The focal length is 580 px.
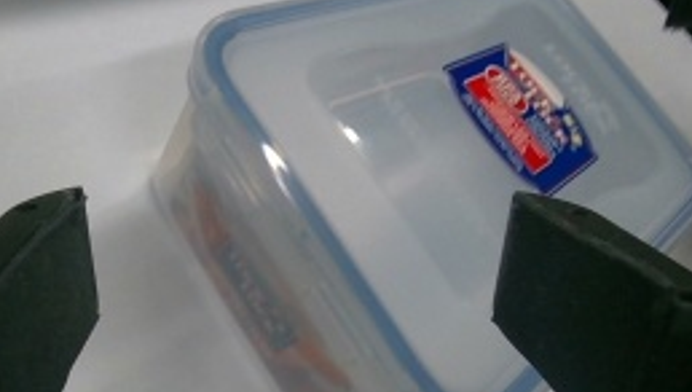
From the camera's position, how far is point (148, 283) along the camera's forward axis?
176mm

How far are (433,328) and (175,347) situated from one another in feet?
0.261

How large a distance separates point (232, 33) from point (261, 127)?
29 millimetres

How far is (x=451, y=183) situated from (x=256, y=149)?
0.056 metres

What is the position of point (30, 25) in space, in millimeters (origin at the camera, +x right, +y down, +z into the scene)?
(-114, -62, 201)

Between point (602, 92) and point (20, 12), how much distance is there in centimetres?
21.9

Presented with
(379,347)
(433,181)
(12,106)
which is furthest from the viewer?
(12,106)

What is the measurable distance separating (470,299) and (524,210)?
49 mm

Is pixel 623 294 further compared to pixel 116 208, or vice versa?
pixel 116 208

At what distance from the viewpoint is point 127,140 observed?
199mm

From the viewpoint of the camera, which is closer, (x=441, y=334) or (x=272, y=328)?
(x=441, y=334)

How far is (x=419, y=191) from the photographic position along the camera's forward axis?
0.511 ft

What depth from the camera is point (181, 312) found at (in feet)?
0.580

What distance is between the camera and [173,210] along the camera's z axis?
186 millimetres

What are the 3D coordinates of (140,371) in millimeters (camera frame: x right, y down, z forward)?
(-60, 51, 160)

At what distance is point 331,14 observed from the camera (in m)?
0.175

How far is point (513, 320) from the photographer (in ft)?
0.352

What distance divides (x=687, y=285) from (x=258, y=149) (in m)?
0.090

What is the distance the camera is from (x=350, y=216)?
0.467 ft

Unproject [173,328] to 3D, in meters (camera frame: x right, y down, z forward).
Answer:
(-0.053, 0.041, 0.173)

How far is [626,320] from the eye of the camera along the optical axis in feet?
0.278

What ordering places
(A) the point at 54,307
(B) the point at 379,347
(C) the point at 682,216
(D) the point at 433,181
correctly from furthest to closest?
(C) the point at 682,216 → (D) the point at 433,181 → (B) the point at 379,347 → (A) the point at 54,307

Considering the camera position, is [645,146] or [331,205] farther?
[645,146]
